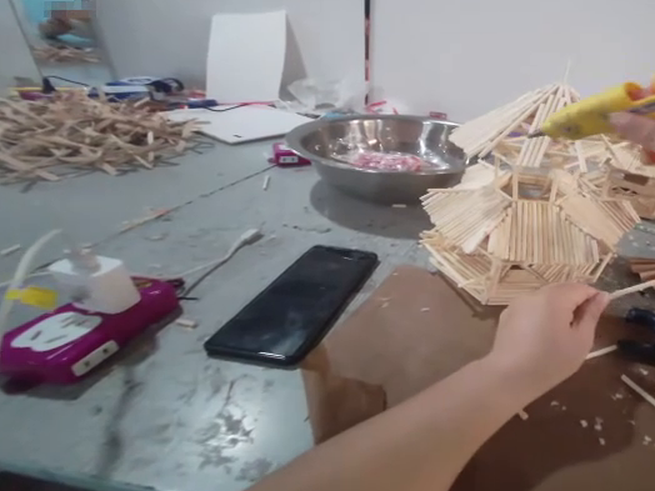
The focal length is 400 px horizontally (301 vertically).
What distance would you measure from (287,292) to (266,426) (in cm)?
14.4

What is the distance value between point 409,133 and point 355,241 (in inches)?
11.39

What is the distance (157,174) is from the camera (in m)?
0.748

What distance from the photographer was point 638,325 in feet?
1.090

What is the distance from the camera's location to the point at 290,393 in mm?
365

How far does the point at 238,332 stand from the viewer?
418mm

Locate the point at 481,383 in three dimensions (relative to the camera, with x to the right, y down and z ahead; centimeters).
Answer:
(9.1, 11.2, 25.2)

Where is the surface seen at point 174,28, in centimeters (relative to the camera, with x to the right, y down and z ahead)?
(-40.2, -76.9, 117.9)

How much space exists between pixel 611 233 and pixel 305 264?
0.326 m

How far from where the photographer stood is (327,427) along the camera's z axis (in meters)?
0.317

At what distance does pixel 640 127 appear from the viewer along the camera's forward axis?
0.510 feet

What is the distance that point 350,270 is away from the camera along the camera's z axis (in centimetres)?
46.5

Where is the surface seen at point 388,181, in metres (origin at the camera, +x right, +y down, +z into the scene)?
(0.077, -0.117, 0.579)

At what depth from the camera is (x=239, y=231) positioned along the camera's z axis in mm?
570

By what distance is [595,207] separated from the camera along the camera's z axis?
0.341m
